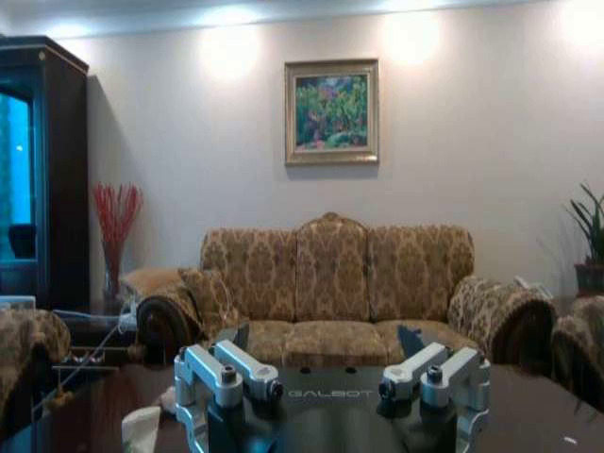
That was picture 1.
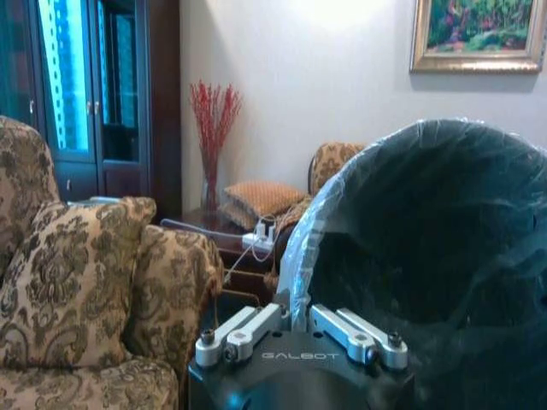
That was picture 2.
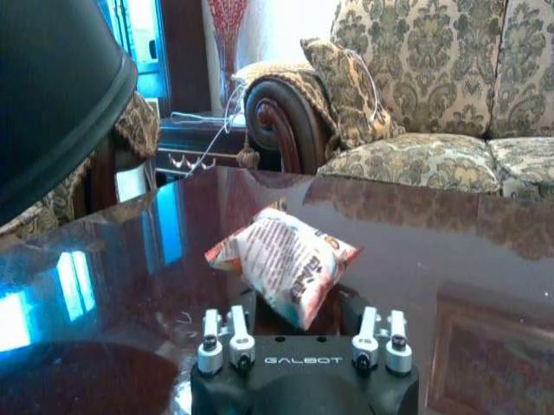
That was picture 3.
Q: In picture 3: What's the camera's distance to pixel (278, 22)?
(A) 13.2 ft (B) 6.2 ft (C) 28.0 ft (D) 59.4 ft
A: B
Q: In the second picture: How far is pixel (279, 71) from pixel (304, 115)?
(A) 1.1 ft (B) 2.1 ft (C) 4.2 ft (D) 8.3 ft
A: A
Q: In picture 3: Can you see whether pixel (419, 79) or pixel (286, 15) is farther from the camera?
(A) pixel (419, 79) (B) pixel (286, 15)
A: B
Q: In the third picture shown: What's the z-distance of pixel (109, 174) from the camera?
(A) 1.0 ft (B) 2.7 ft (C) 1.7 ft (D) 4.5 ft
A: B
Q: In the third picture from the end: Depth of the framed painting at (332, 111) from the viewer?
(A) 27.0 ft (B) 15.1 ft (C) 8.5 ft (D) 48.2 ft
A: C
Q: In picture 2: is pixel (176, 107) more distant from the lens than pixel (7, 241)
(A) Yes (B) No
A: A
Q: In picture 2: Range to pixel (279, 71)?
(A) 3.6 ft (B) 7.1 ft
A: B
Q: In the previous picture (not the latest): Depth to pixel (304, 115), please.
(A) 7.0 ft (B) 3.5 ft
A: A
